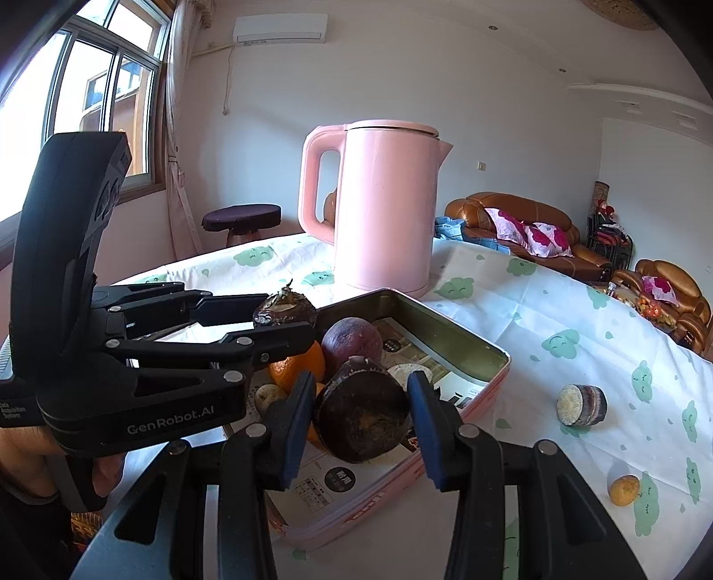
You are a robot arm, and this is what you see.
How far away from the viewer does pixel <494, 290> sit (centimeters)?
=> 36.2 cm
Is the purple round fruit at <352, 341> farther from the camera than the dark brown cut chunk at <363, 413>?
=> yep
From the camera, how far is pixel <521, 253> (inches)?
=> 73.9 in
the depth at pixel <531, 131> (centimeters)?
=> 227.0 cm
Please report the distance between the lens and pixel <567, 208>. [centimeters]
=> 283.0 cm
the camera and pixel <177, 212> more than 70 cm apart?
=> yep
